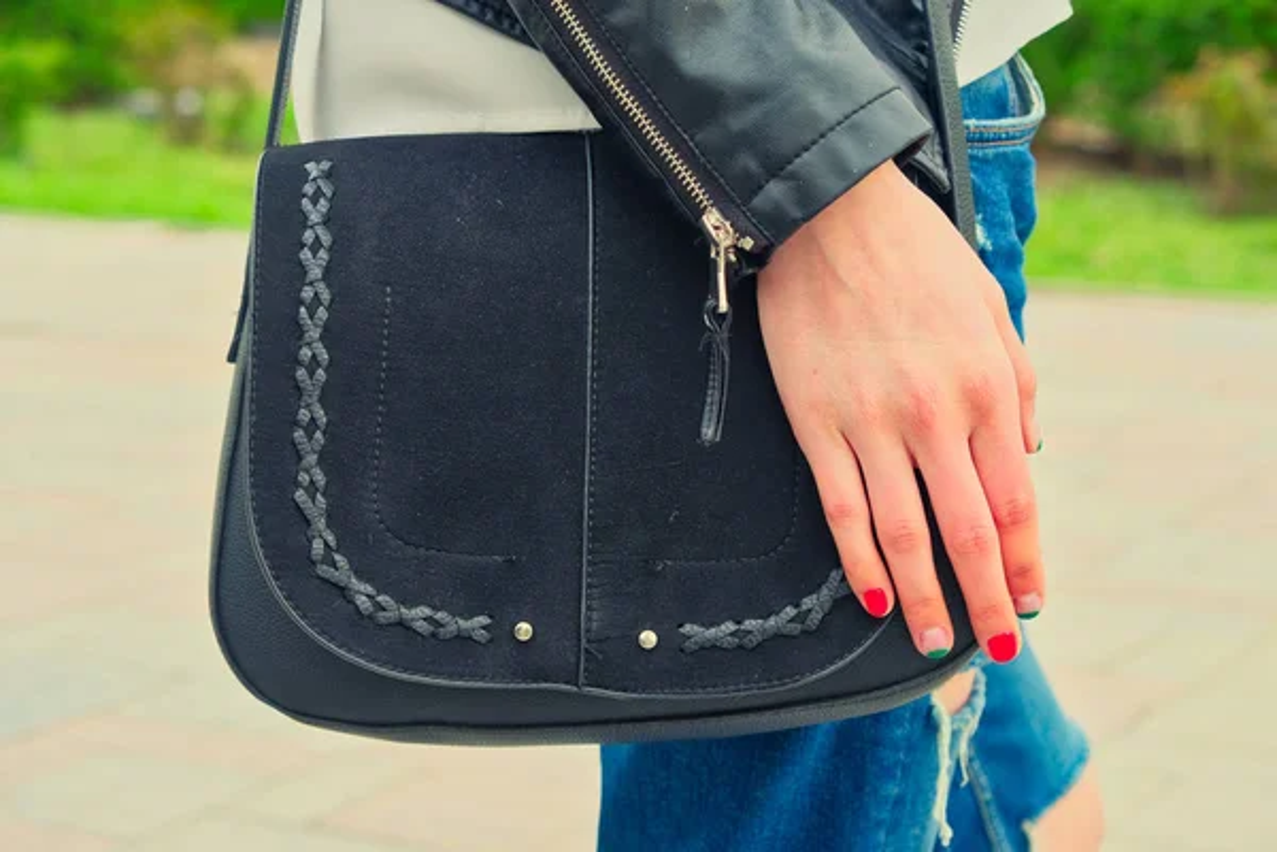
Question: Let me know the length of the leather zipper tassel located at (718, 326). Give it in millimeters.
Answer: About 78 millimeters, I think.

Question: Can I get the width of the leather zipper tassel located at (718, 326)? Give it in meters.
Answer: It measures about 0.009 meters.

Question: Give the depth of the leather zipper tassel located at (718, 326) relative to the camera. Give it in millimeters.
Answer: 959 millimeters or so.

